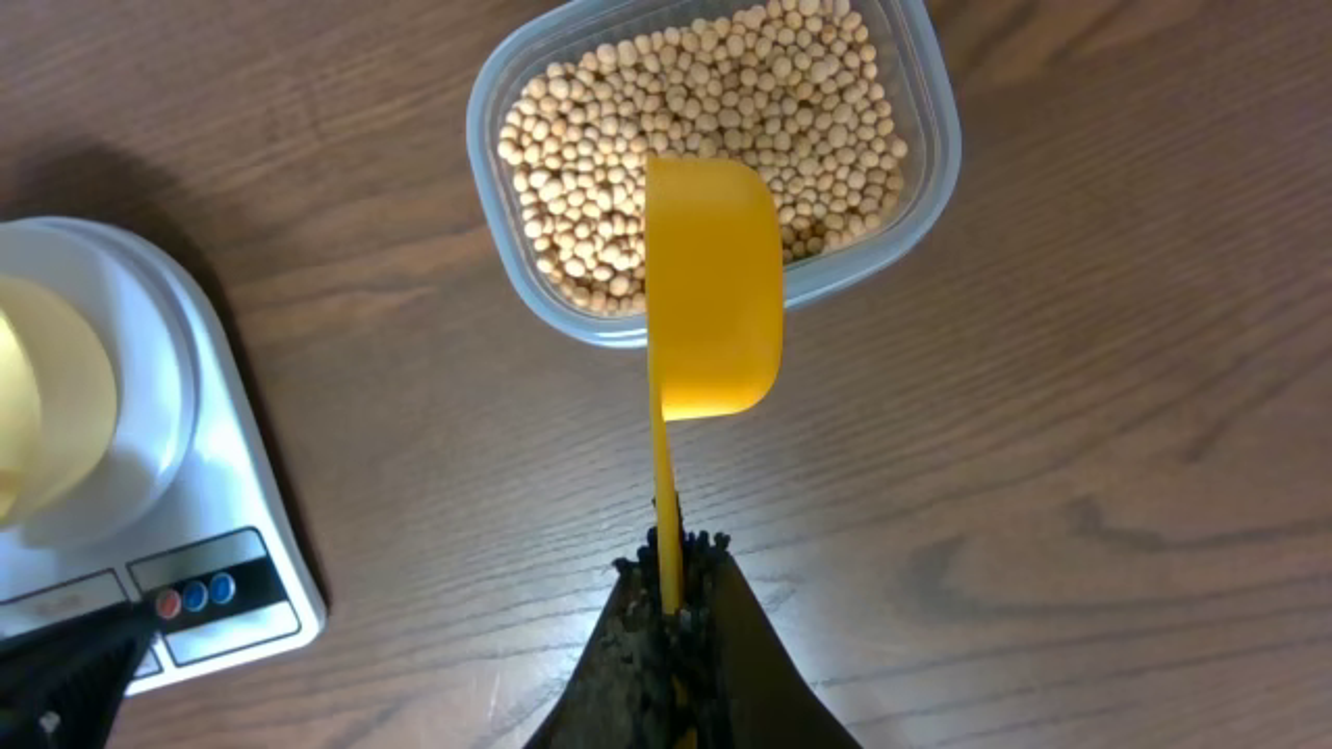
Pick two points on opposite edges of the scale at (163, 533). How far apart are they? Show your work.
Physical span ≈ 20.2 cm
Edge pixels: (163, 252), (163, 685)
Span in the image = 685 - 252 = 433 px
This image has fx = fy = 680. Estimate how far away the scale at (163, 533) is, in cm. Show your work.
Distance = focal length · physical span / span in the image = 680 · 20.2 / 433 = 31.7 cm
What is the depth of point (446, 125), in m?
0.305
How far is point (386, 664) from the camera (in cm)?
32.3
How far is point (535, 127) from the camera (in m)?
0.240
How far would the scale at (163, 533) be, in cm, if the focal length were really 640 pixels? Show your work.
Distance = focal length · physical span / span in the image = 640 · 20.2 / 433 = 29.9 cm
